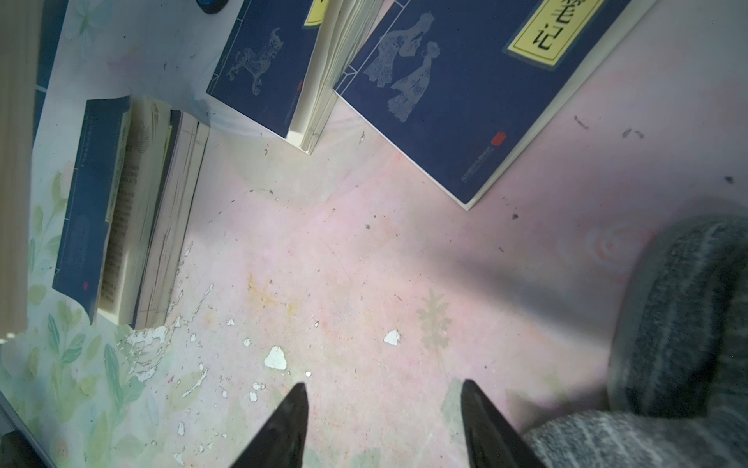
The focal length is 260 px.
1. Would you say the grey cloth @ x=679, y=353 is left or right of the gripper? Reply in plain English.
To line up with the grey cloth @ x=679, y=353, the gripper must shift right.
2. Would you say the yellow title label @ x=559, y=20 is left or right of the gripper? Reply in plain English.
To line up with the yellow title label @ x=559, y=20, the gripper must shift right.
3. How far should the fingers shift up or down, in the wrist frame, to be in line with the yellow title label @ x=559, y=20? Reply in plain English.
Looking through the wrist camera, the vertical separation between the gripper's forward line and the yellow title label @ x=559, y=20 is 123 millimeters up.
